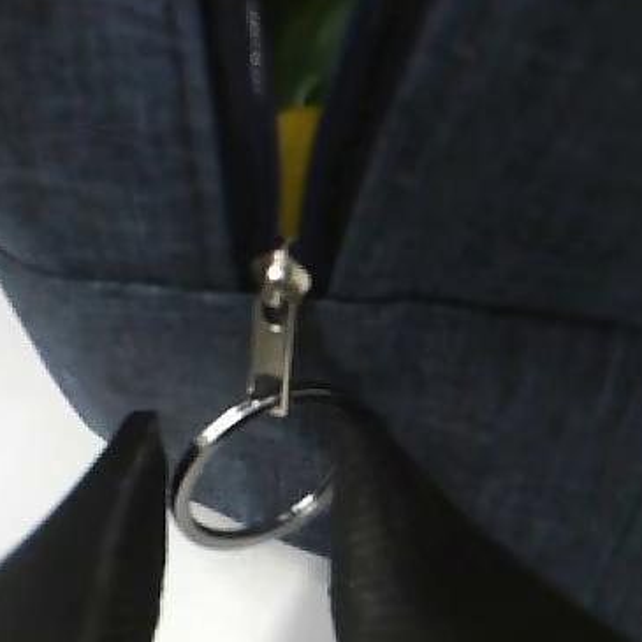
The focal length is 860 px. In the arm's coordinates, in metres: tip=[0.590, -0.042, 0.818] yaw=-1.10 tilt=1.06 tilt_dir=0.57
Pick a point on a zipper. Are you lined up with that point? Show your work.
Zipper: at (280, 322)
Spot straight below the gripper: (292, 599)
Gap right in the picture ~ 0.009 m
Gap up in the picture ~ 0.009 m
Picture right, in the arm's axes = (cos(yaw), sin(yaw)) = (cos(-1.10), sin(-1.10)) = (0.454, -0.891)
Picture up, in the arm's axes = (-sin(yaw), cos(yaw)) = (0.891, 0.454)
Move = gap right * picture right + gap up * picture up = 0.009 * (0.454, -0.891) + 0.009 * (0.891, 0.454) = (0.012, -0.004) m
Target = tip + move = (0.590, -0.042) + (0.012, -0.004) = (0.602, -0.046) m
Distance to move = sqrt(0.012**2 + (-0.004)**2) = 0.013 m
Lined up (within 0.02 m)? 0.013 < 0.02, so yes
